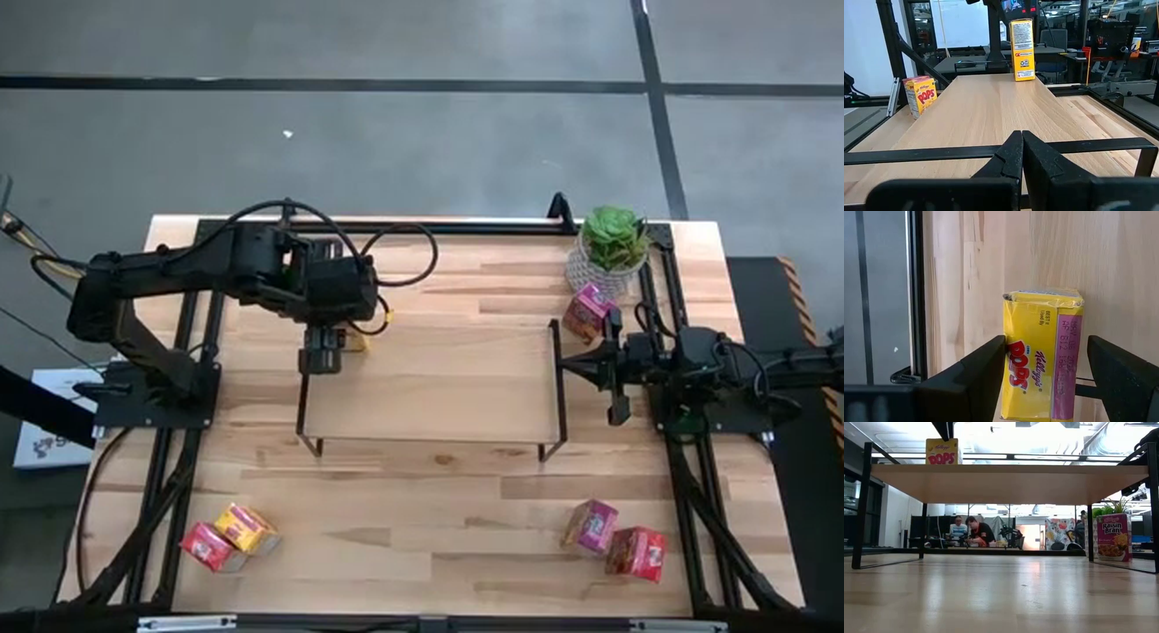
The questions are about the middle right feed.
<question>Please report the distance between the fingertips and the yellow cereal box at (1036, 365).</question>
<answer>roughly 13 millimeters</answer>
